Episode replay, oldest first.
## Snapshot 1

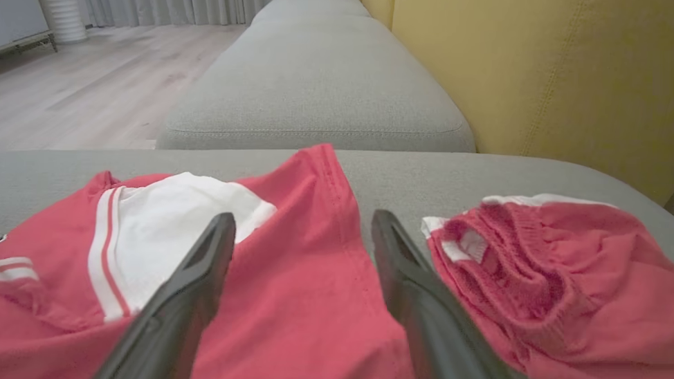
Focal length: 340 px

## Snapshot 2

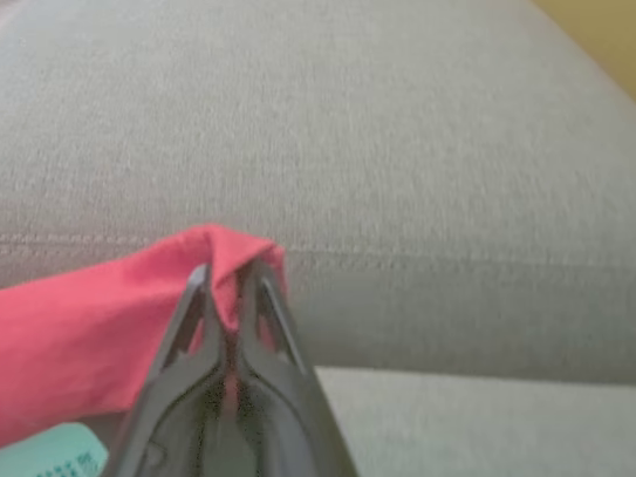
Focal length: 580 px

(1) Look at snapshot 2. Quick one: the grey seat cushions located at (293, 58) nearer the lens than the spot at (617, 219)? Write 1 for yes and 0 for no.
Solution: 0
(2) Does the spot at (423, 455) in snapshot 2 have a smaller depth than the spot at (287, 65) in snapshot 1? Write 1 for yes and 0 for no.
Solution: 1
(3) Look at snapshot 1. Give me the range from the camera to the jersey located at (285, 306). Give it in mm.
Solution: 208 mm
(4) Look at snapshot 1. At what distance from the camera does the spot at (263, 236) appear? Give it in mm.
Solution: 225 mm
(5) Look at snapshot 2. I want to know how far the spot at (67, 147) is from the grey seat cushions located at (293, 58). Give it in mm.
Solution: 170 mm
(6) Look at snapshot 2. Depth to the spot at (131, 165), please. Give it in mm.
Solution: 315 mm
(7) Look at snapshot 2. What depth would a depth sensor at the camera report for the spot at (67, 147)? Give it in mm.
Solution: 321 mm
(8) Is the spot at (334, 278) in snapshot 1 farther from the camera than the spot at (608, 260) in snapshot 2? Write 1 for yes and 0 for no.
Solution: 0
